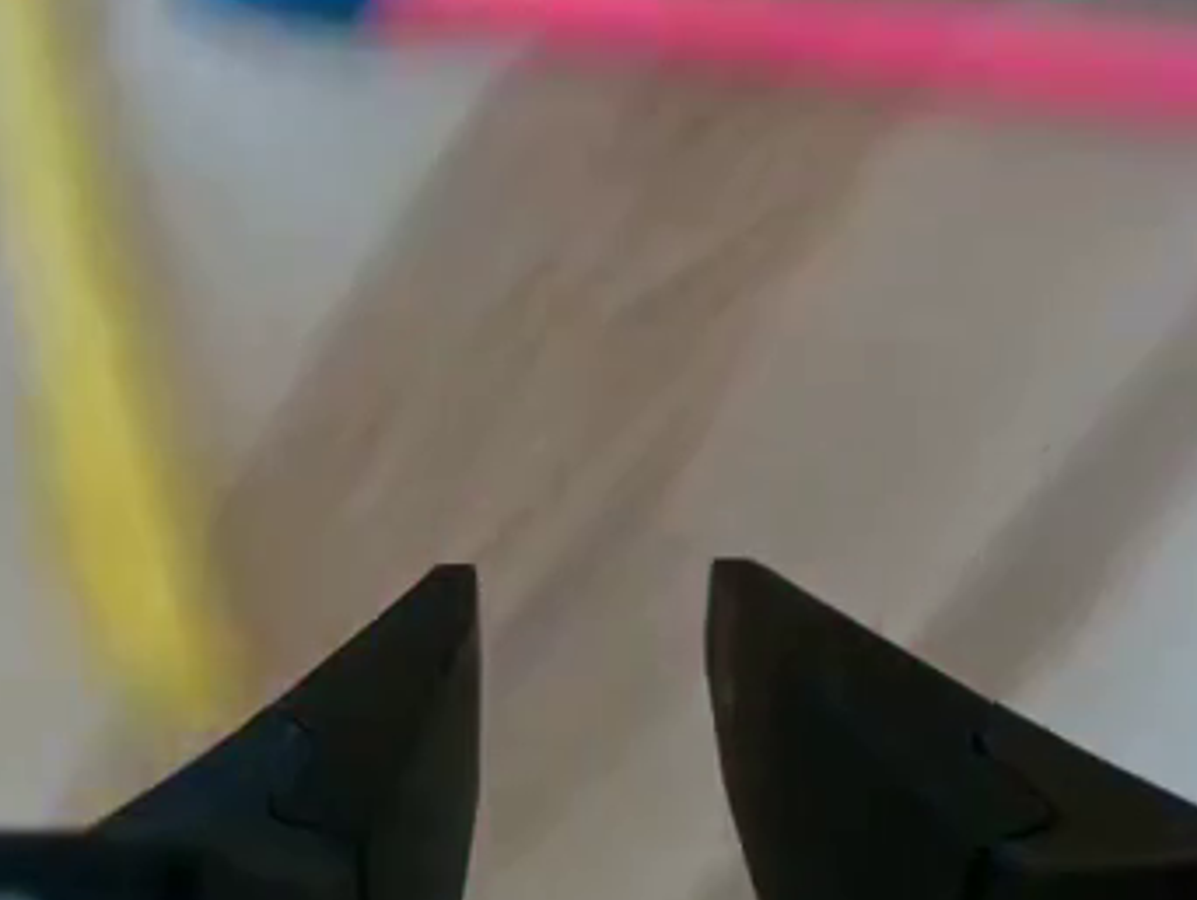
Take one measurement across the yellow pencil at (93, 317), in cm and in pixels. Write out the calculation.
Actual size ≈ 1.9 cm
Edges: (21, 333), (161, 302)
Apparent size = √((161 − 21)² + (333 − 302)²) = 143 px
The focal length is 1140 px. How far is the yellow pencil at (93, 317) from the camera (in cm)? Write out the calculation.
Depth = focal length × actual size ÷ apparent size = 1140 × 1.9 ÷ 143 = 15.1 cm
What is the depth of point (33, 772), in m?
0.158
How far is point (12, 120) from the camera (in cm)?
14.0
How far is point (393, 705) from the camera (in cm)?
7.5
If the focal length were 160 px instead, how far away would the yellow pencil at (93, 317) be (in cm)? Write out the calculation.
Depth = focal length × actual size ÷ apparent size = 160 × 1.9 ÷ 143 = 2.1 cm
